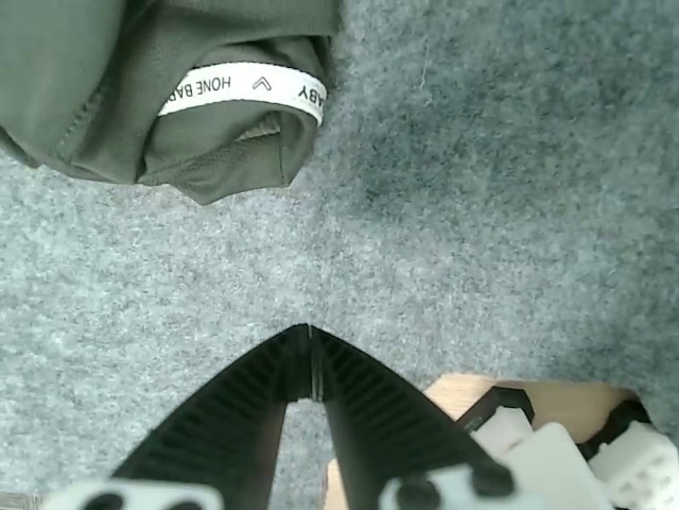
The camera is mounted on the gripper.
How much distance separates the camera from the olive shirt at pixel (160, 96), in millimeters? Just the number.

139

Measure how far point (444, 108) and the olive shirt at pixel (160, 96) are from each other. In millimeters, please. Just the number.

87

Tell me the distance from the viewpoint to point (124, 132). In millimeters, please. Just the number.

138

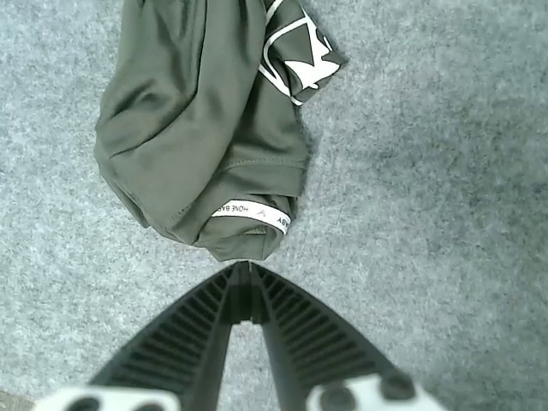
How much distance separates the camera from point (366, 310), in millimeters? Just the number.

248

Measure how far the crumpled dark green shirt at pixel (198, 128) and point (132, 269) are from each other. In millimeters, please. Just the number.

119

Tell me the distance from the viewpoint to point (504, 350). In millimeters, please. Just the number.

239

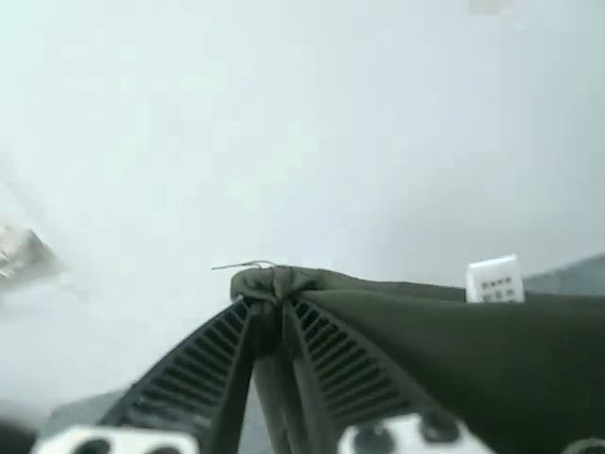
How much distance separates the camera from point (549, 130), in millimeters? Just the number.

464

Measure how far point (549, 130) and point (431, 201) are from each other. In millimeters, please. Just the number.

143

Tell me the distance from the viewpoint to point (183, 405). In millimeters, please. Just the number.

85

